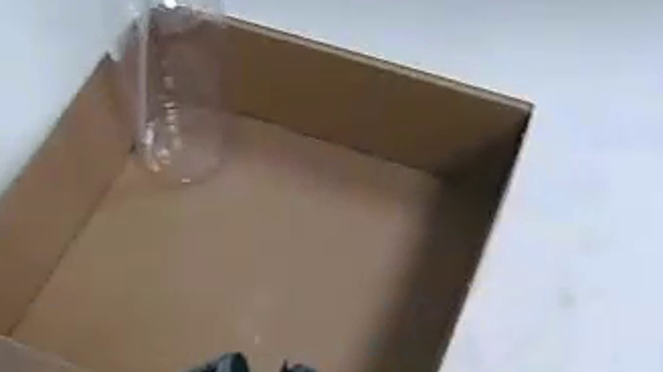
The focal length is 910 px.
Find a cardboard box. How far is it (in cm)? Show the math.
Position in the image: (249, 245)
Edge pixels: (42, 146), (453, 326)
Apparent size = √((453 - 42)² + (326 - 146)²) = 449 px
Physical size ≈ 15.9 cm
Depth = focal length × physical size / apparent size = 910 × 15.9 / 449 = 32.2 cm
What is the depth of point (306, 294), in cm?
33.9
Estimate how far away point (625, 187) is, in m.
0.36
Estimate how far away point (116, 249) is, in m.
0.35
